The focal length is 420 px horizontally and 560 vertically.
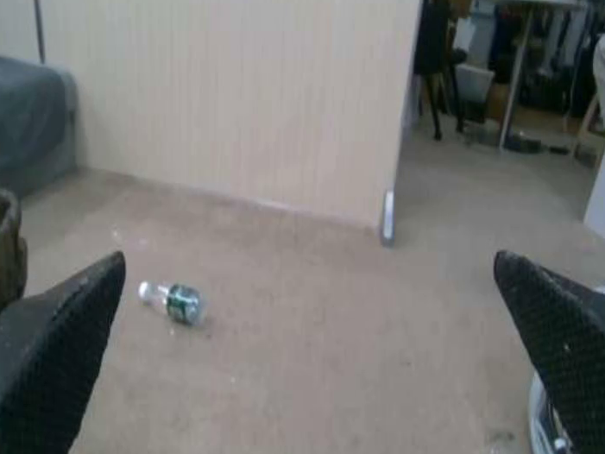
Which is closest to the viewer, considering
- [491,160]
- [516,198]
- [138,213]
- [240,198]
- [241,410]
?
[241,410]

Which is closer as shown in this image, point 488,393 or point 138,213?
point 488,393

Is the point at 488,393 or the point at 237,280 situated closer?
the point at 488,393

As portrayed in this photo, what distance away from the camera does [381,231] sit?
1.544 metres

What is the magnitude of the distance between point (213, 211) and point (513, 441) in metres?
1.066

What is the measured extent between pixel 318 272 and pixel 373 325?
246mm

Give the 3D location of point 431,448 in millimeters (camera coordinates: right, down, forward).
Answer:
(231, 298, 752)

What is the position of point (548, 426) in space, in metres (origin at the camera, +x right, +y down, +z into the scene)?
(0.432, 0.265, 0.751)

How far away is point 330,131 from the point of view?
1.555m

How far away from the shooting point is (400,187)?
2055 mm

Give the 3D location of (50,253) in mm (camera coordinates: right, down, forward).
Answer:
(-699, 54, 1112)

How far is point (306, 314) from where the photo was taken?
3.460ft

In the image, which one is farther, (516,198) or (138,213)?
(516,198)

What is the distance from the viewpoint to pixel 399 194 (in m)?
1.972

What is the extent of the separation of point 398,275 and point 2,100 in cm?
128.0

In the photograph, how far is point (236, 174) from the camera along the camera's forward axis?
5.434ft

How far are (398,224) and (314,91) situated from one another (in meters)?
0.497

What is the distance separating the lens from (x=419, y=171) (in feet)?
7.693

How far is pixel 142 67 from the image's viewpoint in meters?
1.580

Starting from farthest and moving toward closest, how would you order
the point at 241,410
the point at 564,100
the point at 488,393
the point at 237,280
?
the point at 564,100 > the point at 237,280 > the point at 488,393 > the point at 241,410

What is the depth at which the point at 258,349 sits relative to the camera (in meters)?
0.912

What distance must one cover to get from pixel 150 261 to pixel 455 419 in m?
0.823

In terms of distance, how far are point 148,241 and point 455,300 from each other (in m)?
0.909
